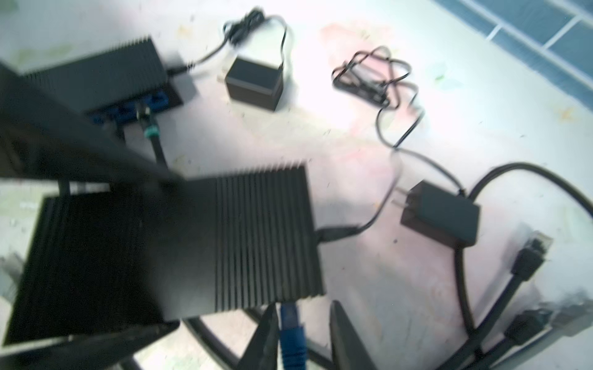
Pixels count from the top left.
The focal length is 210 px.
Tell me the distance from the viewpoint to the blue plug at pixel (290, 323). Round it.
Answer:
0.10 m
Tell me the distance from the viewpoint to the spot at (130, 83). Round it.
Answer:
0.19 m
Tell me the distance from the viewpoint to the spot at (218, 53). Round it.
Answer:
0.25 m
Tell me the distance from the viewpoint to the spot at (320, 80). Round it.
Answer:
0.24 m
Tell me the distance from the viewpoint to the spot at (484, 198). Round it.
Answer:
0.20 m
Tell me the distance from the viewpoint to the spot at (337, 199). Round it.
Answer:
0.19 m
